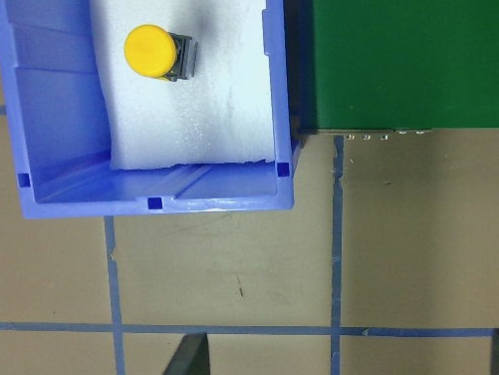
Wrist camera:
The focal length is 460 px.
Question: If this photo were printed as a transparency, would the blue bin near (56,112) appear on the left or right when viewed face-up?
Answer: Left

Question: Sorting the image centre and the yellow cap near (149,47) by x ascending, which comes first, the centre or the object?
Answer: The object

